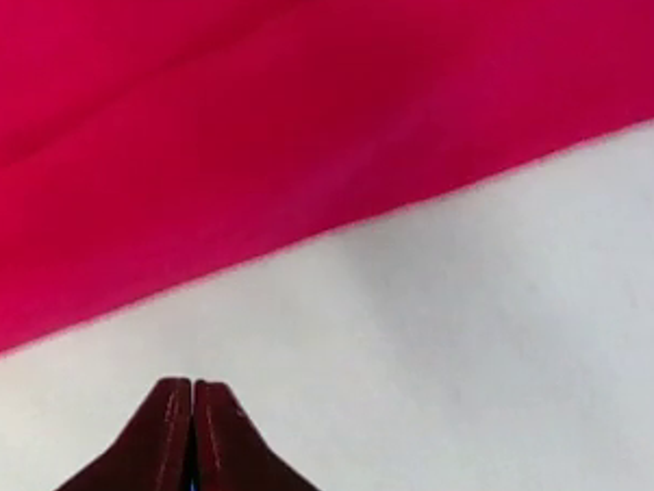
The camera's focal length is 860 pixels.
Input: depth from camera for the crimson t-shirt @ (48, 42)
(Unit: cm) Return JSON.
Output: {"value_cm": 19.2}
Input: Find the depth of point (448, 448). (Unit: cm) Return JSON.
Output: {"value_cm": 27.7}
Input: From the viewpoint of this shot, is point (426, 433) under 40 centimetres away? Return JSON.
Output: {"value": true}
